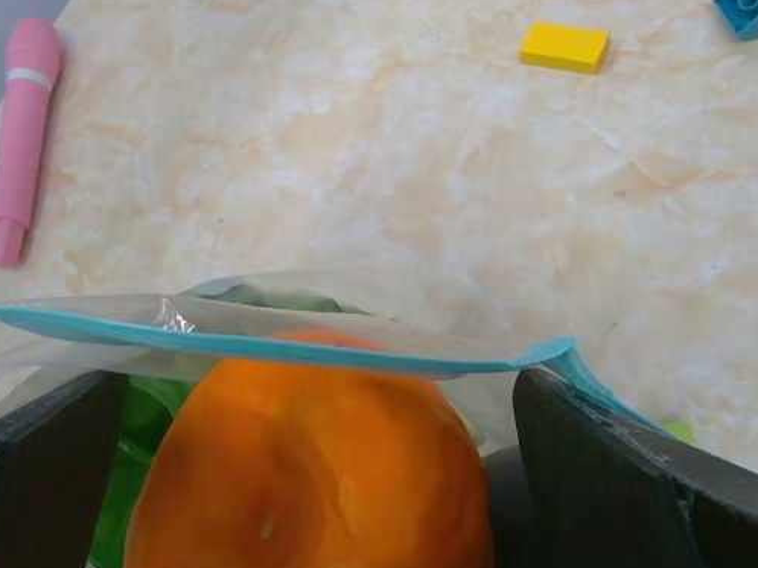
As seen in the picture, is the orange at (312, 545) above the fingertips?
No
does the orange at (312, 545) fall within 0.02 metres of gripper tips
No
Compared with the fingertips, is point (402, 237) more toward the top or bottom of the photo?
Top
